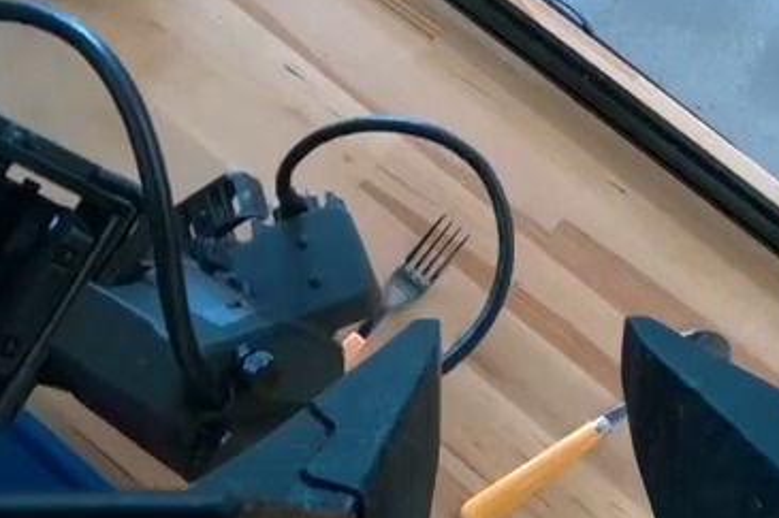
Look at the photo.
whats the distance gripper tips -> the fork located at <444, 237>
No need to be exact.
Answer:
34 cm
